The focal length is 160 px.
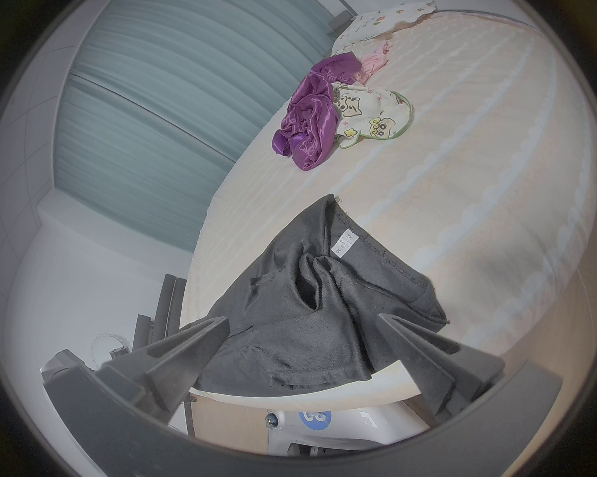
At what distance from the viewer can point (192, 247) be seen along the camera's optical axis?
2.21 meters

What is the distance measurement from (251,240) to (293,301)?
0.24m

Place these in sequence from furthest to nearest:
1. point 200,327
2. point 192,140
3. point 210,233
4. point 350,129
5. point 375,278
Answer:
1. point 192,140
2. point 210,233
3. point 350,129
4. point 375,278
5. point 200,327

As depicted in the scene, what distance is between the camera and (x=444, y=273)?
9.9cm

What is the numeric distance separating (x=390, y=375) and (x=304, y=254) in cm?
14.0

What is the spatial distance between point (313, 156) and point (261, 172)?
30.5cm

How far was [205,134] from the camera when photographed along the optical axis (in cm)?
123.4

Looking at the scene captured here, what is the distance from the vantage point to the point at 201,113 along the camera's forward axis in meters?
1.09

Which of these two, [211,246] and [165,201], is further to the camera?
[165,201]

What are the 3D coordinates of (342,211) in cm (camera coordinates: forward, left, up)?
(20.3, -5.7, 3.6)

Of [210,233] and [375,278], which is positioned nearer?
[375,278]

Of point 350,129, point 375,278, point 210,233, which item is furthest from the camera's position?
point 210,233

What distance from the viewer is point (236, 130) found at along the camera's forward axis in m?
1.30

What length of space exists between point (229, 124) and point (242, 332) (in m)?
1.67

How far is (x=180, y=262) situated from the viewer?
2.04m

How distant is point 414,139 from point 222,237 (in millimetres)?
597

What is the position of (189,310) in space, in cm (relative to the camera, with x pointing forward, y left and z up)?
(57.7, 46.7, -30.8)

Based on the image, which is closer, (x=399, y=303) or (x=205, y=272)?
(x=399, y=303)

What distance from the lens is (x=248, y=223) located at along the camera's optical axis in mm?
420

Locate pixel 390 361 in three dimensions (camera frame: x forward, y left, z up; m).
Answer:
(0.096, -0.072, -0.095)

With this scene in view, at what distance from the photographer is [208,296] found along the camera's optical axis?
45.2 cm

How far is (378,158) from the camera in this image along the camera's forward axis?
0.19 m

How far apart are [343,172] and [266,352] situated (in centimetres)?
27.3
